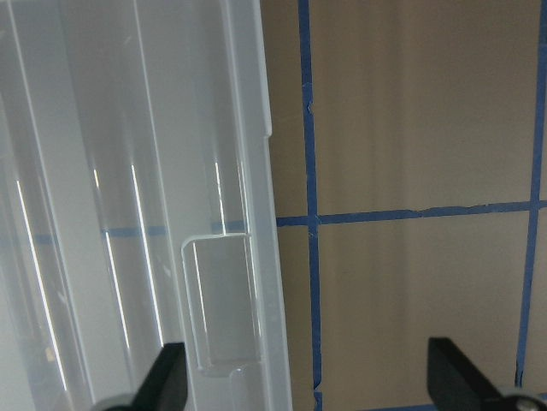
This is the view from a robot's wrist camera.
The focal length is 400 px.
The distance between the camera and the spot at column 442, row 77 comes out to 15 inches.
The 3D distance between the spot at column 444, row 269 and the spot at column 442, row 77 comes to 8 inches.
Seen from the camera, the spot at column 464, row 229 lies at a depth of 17 inches.
